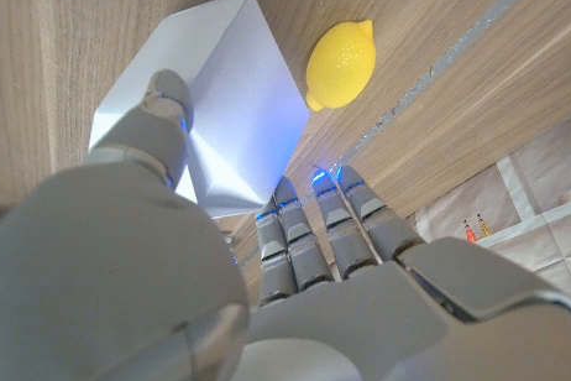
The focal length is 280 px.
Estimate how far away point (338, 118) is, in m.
0.365
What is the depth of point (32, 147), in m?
0.336
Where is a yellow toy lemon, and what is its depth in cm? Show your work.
Location: (342, 58)
Opposite edges: (308, 65), (373, 65)
Size in pixels = 373 - 308 = 65 px
Actual size: about 6.2 cm
Depth = focal length * actual size / size in pixels = 280 * 6.2 / 65 = 26.7 cm
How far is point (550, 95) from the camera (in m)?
0.383
